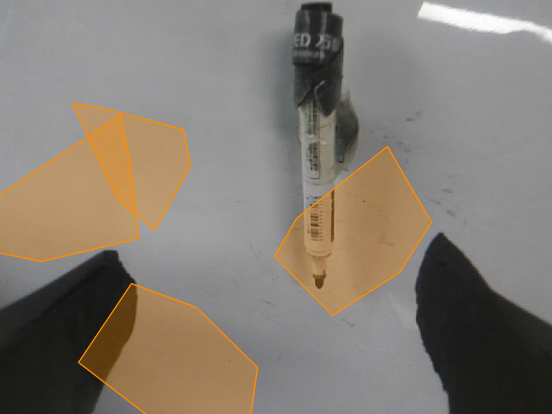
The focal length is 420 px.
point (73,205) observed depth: 26 centimetres.
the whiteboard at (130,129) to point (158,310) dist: 12 centimetres.
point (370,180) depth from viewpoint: 21 centimetres.
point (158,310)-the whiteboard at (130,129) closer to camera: The whiteboard at (130,129).
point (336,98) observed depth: 18 centimetres.
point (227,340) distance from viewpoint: 27 centimetres.
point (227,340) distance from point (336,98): 17 centimetres.
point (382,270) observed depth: 23 centimetres.
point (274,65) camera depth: 20 centimetres.
